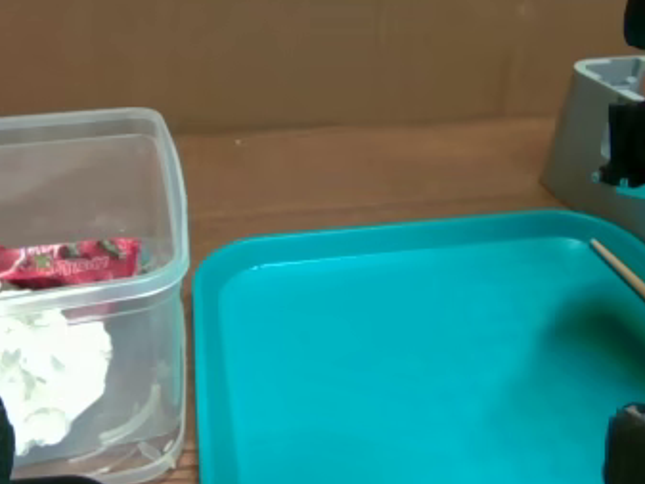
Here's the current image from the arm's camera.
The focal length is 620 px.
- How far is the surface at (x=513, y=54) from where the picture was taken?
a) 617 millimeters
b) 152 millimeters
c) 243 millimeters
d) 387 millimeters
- a
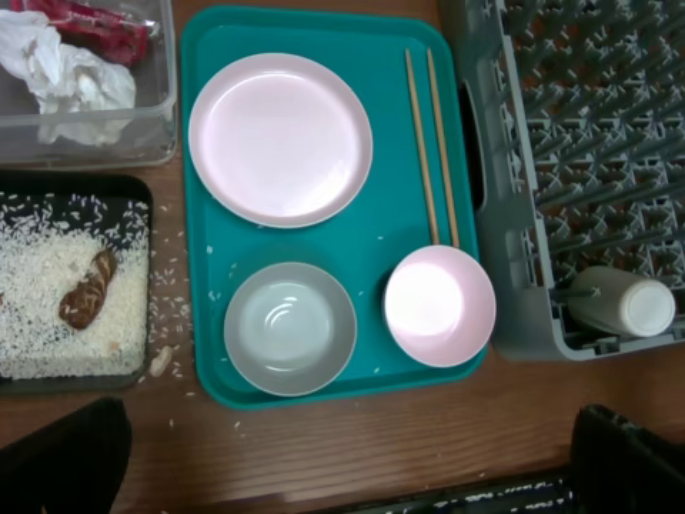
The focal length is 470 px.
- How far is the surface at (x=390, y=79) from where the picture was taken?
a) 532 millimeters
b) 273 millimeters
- a
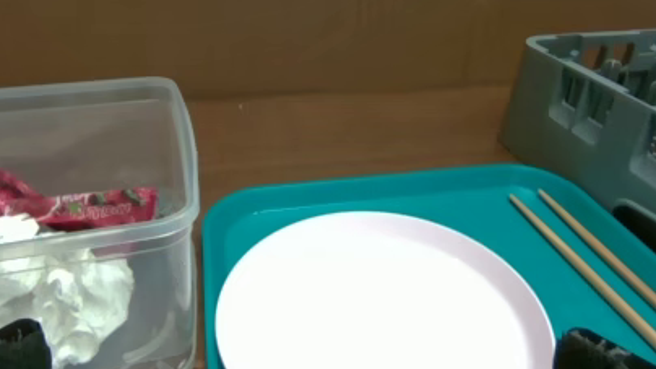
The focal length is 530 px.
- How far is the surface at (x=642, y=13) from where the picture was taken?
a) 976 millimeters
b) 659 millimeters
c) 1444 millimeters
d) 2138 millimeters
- b
